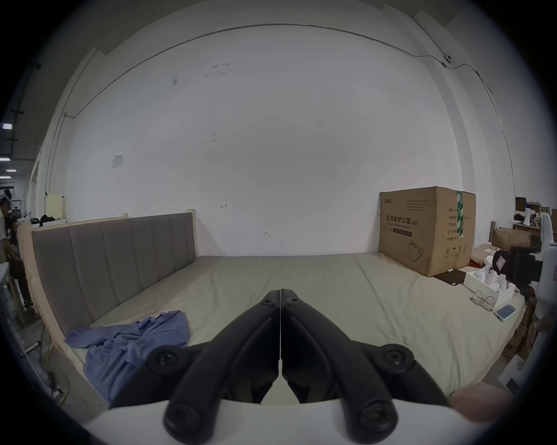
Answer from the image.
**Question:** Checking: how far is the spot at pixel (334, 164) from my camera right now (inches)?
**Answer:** About 45.9 inches from the camera.

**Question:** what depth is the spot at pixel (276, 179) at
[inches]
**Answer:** The spot at pixel (276, 179) sits about 46.8 inches away.

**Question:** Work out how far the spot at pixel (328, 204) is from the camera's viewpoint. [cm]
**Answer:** 120.0 centimetres.

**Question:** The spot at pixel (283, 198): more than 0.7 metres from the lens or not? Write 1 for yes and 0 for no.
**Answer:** 1

